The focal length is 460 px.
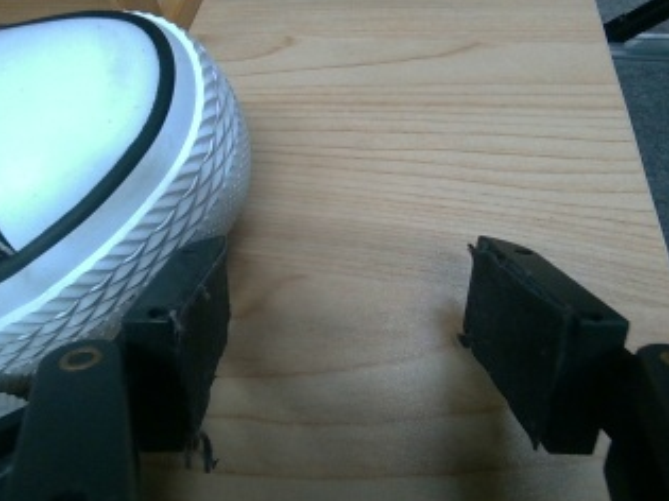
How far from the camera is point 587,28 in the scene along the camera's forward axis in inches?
6.57

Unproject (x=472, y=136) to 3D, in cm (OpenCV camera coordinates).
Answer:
(4.1, -3.4, 14.1)

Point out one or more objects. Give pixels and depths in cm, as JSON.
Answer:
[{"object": "black-and-white sneaker", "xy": [56, 198], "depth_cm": 7.9}]

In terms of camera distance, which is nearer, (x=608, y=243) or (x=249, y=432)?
(x=249, y=432)

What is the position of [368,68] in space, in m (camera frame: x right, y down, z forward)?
(0.011, -0.062, 0.158)

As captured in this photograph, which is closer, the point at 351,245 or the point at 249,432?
the point at 249,432

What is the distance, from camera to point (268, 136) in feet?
0.469

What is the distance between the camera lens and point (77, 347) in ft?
0.205

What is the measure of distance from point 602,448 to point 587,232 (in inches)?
2.15

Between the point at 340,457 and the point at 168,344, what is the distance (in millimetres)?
50

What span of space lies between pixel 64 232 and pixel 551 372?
0.084 m

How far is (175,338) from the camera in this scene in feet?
0.207

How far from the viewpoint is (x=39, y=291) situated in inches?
3.12

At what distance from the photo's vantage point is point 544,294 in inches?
2.89

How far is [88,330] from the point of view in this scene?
0.089 m

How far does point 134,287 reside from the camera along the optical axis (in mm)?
90

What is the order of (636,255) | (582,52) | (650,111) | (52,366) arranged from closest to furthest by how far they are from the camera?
(52,366) < (636,255) < (582,52) < (650,111)

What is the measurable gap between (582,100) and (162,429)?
0.492 feet
